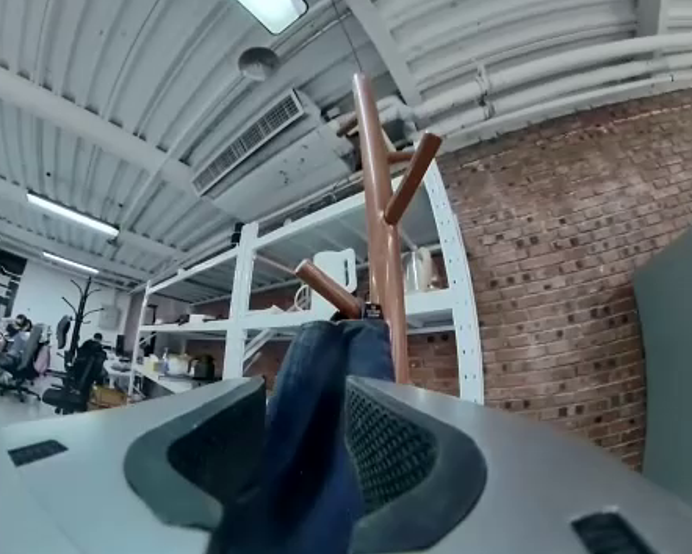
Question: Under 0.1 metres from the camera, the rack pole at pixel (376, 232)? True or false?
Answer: False.

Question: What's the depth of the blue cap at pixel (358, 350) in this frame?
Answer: This photo doesn't show any blue cap.

